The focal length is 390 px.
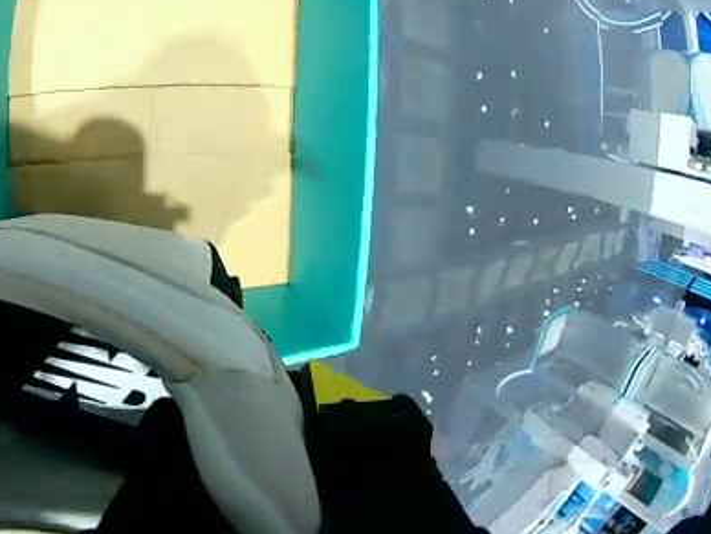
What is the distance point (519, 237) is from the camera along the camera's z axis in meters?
0.64

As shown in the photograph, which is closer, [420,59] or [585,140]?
[420,59]

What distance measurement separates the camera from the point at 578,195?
0.72 m

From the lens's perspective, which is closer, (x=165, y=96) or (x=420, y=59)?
(x=165, y=96)

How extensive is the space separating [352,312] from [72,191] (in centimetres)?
27.3

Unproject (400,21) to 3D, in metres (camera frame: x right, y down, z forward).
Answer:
(0.065, -0.285, 0.393)

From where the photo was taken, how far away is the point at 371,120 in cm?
26.2

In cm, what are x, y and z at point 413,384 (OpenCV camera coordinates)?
(10.1, 19.6, 62.8)

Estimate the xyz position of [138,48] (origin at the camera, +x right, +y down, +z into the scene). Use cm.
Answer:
(-18.6, -19.3, 26.4)

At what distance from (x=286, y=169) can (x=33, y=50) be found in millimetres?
280

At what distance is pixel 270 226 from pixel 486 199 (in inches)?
13.36

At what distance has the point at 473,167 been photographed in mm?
526

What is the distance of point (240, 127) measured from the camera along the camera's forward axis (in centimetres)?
34.1

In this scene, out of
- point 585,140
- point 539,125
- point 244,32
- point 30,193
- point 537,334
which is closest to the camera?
point 30,193

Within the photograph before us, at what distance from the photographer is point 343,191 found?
0.30 m

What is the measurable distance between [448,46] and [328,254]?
1.062 feet

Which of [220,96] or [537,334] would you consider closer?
[220,96]

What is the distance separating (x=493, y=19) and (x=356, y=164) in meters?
0.39

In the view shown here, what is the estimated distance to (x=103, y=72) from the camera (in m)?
0.26

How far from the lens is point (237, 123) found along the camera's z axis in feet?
1.11

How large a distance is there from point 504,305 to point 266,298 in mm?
477

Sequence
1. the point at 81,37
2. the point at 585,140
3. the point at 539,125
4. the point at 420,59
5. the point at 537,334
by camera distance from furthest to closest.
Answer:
the point at 537,334, the point at 585,140, the point at 539,125, the point at 420,59, the point at 81,37

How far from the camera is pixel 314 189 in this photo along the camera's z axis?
0.35 meters
